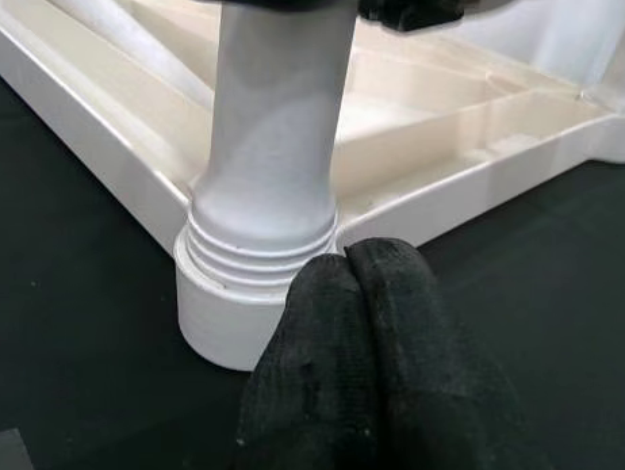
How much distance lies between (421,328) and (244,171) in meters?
0.099

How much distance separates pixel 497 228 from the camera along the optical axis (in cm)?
30.8

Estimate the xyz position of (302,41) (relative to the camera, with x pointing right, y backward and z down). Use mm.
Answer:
(-2, -132, -47)

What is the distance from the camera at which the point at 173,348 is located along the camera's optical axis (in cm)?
19.9

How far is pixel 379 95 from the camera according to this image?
1.410 ft

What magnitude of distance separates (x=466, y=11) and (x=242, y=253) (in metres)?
0.104

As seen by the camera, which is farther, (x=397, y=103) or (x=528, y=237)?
(x=397, y=103)

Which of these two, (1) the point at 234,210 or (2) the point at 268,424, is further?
(1) the point at 234,210

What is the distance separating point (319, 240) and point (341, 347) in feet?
0.345

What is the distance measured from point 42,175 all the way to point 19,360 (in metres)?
0.123

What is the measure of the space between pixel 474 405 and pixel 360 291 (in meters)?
0.024

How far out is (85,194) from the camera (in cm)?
26.7

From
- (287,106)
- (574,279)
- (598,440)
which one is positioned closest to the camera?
(287,106)

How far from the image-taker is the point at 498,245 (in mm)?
294

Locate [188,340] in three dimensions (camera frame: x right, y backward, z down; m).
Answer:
(-0.044, -0.197, 0.037)

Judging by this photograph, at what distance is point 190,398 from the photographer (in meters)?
0.184

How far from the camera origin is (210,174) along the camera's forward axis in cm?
16.7

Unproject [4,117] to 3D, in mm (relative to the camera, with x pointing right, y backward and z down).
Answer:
(-181, -323, -70)

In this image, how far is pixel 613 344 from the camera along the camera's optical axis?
0.243m

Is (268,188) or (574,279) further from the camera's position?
(574,279)

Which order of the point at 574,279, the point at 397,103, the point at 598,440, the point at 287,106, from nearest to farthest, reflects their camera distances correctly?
the point at 287,106 < the point at 598,440 < the point at 574,279 < the point at 397,103

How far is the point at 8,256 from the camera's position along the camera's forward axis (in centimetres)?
22.8

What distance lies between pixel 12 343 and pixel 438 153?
0.801 ft
